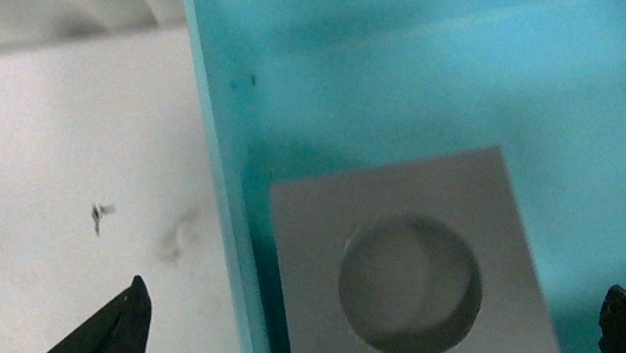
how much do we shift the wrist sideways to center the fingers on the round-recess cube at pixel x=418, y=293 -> From here, 3.0 cm right.
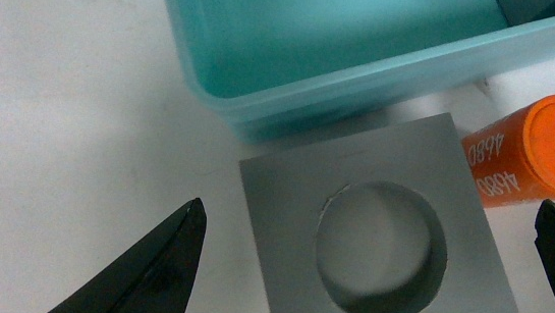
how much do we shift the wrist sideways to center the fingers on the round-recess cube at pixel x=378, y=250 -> From here, 1.1 cm right.
